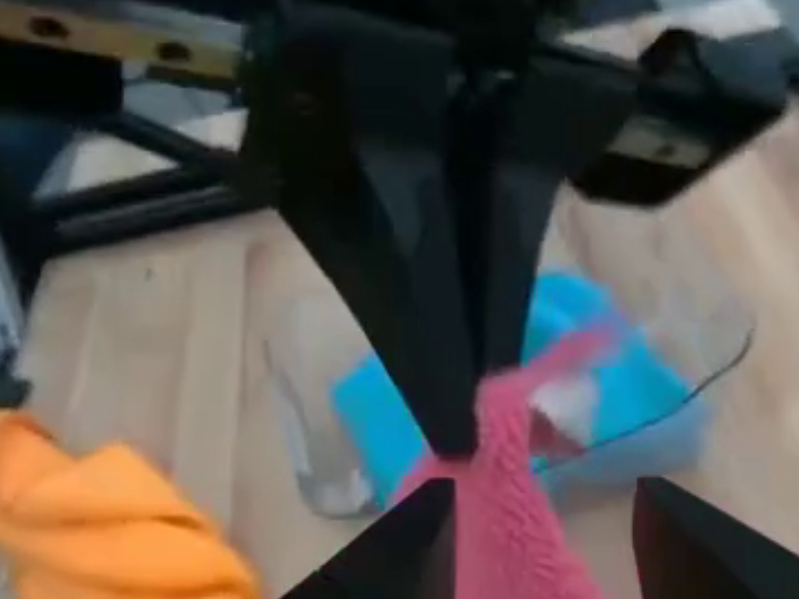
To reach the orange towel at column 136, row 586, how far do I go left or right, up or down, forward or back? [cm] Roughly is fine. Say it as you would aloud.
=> left by twenty-two centimetres / down by twenty-two centimetres / forward by twenty-seven centimetres
